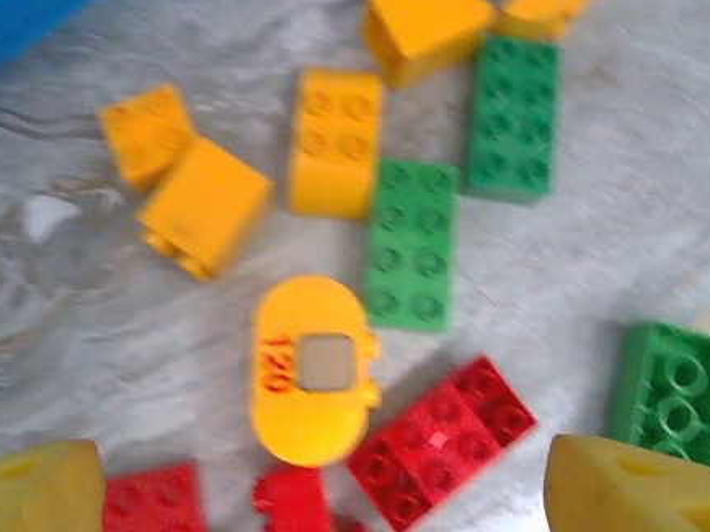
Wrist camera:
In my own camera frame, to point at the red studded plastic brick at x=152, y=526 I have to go down.
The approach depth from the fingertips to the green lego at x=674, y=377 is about 0.120 meters.
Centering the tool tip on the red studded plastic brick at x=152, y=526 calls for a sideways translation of 0.057 meters to the left.
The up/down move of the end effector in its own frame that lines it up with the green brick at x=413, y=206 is 0.023 meters down.
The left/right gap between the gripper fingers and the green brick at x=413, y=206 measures 0.035 meters to the right.
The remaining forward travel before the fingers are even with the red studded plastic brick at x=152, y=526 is 0.084 meters.
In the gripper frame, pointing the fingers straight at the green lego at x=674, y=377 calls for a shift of 0.131 meters to the right and 0.077 meters down.
